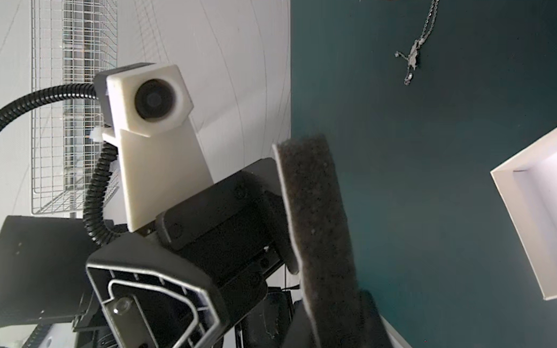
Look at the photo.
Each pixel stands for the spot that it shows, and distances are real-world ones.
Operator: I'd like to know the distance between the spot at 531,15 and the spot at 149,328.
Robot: 27.0 cm
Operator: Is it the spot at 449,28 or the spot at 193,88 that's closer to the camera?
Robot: the spot at 449,28
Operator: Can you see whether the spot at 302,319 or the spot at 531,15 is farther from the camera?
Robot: the spot at 531,15
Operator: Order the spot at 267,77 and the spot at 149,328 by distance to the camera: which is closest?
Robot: the spot at 149,328
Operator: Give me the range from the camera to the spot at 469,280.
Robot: 28.7 cm
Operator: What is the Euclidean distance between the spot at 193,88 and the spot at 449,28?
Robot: 55.5 cm
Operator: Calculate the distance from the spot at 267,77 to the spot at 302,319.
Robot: 71.2 cm
